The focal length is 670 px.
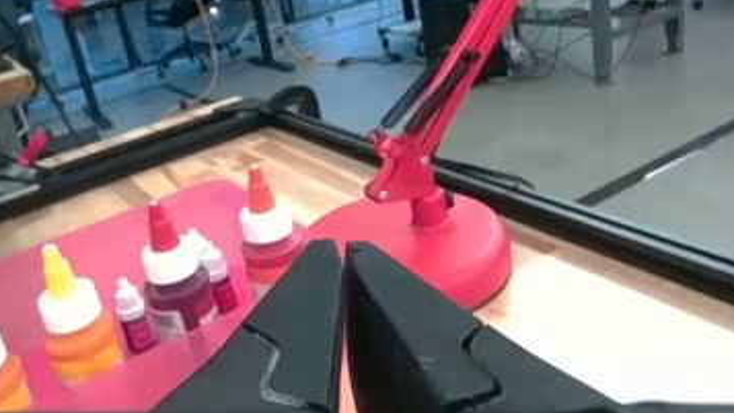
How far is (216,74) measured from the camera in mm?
4198

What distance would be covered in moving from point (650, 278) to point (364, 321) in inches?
15.29

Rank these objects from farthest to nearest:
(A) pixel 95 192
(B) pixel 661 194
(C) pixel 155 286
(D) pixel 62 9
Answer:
(D) pixel 62 9
(B) pixel 661 194
(A) pixel 95 192
(C) pixel 155 286

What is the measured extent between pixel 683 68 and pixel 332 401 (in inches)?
139.30

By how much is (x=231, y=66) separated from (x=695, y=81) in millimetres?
2692

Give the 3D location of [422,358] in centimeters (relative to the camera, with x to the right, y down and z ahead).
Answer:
(0.5, 1.5, 7.0)

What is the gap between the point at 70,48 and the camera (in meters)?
3.803

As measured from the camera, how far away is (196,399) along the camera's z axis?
2.33 inches

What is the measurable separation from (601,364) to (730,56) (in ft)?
11.076

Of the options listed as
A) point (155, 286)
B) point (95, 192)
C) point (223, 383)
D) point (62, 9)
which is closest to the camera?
point (223, 383)

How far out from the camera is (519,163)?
2575 mm

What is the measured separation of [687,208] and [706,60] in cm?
150.0

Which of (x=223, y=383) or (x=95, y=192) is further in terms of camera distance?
(x=95, y=192)

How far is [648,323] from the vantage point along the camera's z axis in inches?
15.51

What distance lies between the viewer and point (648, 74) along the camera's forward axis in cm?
321.4

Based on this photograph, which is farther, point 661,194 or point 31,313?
point 661,194

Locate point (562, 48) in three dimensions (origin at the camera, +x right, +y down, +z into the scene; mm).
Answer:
(1041, -858, 3704)

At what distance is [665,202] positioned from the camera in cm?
214.2

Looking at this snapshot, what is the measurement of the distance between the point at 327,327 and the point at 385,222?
41.2 centimetres

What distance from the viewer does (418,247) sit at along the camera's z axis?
450 mm

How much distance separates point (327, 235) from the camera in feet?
1.597

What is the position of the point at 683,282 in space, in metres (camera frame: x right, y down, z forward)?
(0.189, 0.045, 0.430)

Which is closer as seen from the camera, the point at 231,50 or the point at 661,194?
the point at 661,194
